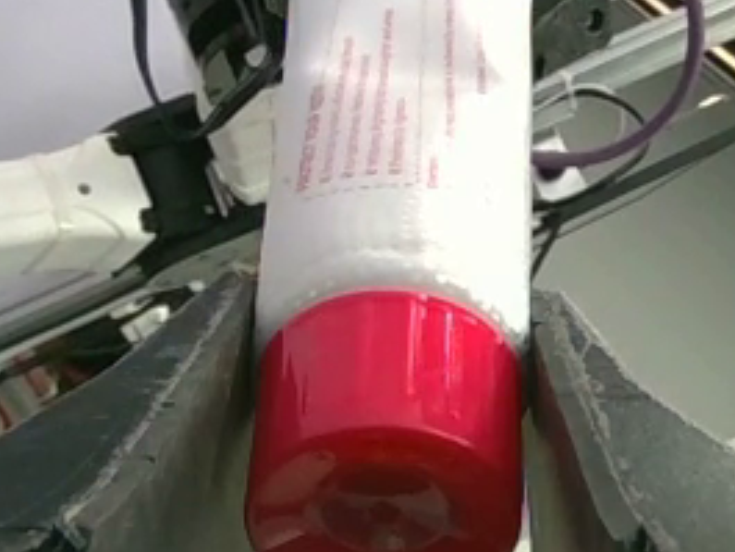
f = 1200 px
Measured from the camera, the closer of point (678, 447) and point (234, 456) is point (678, 447).
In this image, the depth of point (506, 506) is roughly 0.120 m.
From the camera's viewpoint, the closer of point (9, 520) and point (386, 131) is point (9, 520).
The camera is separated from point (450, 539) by 0.123 m.
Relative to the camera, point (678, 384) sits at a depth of 3.269 m.
